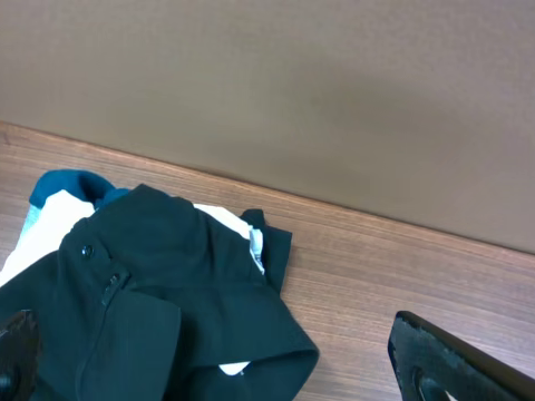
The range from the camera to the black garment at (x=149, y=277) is 28.6cm.
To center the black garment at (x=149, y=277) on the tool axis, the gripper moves 5.3cm left and 10.8cm down.
